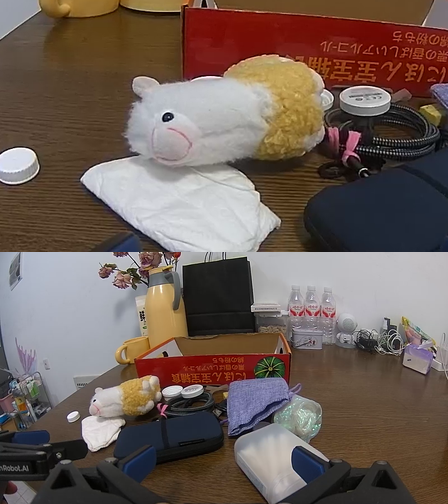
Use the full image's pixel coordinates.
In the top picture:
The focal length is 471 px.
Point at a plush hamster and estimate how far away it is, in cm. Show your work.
Pixel: (226, 117)
Endpoints: (128, 119), (324, 102)
Size in pixels = √((324 - 128)² + (119 - 102)²) = 197 px
Physical size ≈ 11.8 cm
Depth = focal length × physical size / size in pixels = 471 × 11.8 / 197 = 28.2 cm
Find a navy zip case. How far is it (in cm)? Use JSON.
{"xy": [411, 215], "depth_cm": 23.1}
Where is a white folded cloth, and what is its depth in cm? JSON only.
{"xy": [185, 213], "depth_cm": 24.0}
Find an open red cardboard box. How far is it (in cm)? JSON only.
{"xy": [345, 52], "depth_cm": 40.5}
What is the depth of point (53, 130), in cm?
31.7
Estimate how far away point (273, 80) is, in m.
0.27
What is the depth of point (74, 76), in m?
0.40
